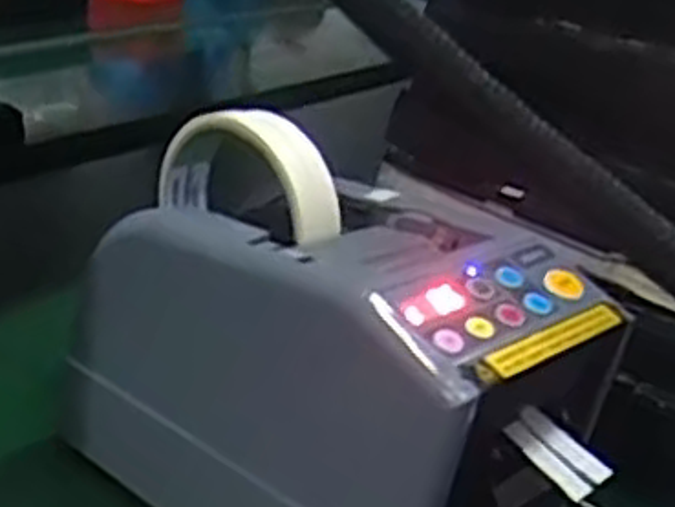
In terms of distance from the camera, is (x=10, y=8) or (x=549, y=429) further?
(x=10, y=8)

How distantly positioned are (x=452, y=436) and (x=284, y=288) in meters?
0.076

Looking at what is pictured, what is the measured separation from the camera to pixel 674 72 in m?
0.501

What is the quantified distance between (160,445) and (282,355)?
84mm

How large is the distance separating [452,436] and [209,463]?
0.117 m

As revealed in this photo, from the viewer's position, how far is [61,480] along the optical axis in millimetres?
455

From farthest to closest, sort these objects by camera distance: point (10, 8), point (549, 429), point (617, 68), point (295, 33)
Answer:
point (295, 33) → point (10, 8) → point (617, 68) → point (549, 429)

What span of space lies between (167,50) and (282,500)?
1.293 m

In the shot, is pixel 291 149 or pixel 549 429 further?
pixel 291 149

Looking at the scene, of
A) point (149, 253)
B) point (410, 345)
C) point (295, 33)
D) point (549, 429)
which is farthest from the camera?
point (295, 33)

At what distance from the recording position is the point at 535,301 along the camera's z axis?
376mm

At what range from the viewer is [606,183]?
518 mm

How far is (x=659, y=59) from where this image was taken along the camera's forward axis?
502 millimetres

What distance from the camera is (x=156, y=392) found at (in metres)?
0.420

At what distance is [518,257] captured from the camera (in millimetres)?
393

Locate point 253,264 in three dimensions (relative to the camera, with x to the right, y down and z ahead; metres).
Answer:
(-0.029, 0.004, 0.370)

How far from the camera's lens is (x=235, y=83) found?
5.831 ft

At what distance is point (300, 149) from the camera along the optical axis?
415mm

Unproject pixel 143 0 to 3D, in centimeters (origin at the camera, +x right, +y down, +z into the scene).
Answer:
(-29.5, -38.3, 163.8)

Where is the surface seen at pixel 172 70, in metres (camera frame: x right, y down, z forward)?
(-0.247, -0.273, 1.615)

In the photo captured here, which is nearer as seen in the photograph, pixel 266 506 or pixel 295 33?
pixel 266 506

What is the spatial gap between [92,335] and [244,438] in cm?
9.3

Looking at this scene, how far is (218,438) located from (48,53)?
4.153 ft
